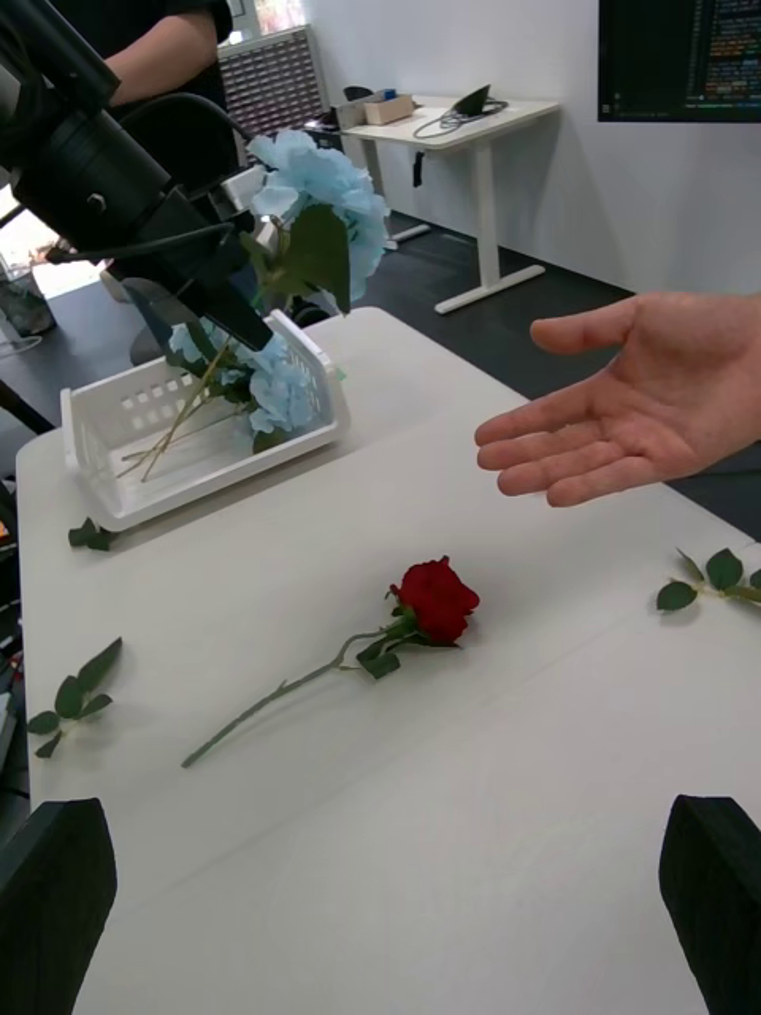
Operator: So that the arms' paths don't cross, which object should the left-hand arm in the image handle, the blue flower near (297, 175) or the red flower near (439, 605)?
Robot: the blue flower
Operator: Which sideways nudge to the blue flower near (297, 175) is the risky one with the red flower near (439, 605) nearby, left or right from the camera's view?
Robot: right
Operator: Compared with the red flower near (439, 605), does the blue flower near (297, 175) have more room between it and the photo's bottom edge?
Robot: yes
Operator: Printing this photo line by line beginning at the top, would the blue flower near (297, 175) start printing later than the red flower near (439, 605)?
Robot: no
